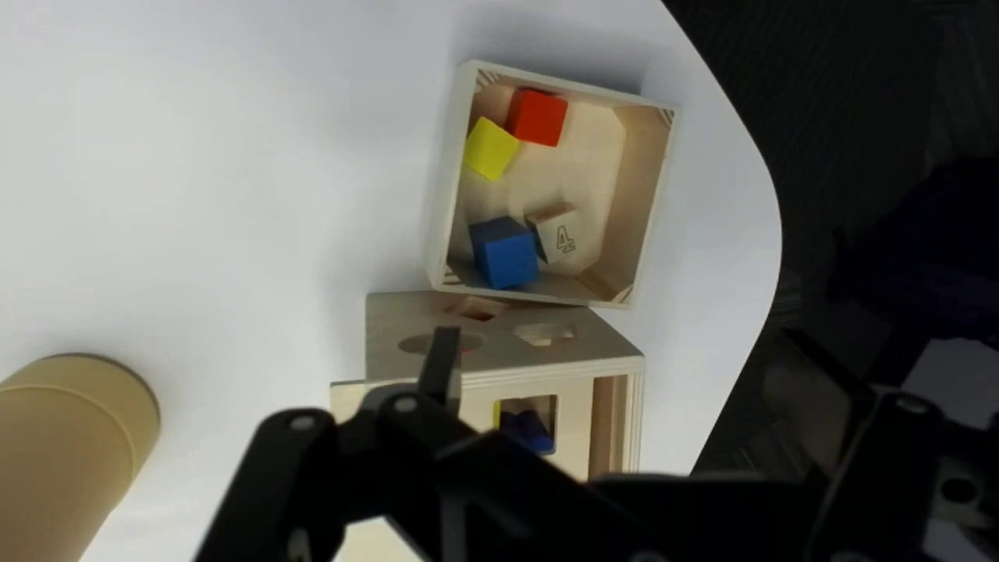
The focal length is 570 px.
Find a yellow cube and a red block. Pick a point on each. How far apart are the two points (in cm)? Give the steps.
Yellow cube: at (490, 143), depth ≈ 35.4 cm
Red block: at (535, 115), depth ≈ 35.8 cm
Offset in the image plane ≈ 3.3 cm
Depth offset = 35.8 − 35.4 = 0.4 cm
Distance = √(offset in the image plane² + depth offset²) = √(3.3² + 0.4²) = 3.3 cm
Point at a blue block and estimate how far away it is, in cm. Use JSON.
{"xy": [501, 236], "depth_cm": 36.3}
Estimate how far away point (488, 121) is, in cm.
35.1
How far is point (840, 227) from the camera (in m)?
1.371
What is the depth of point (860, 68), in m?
1.262
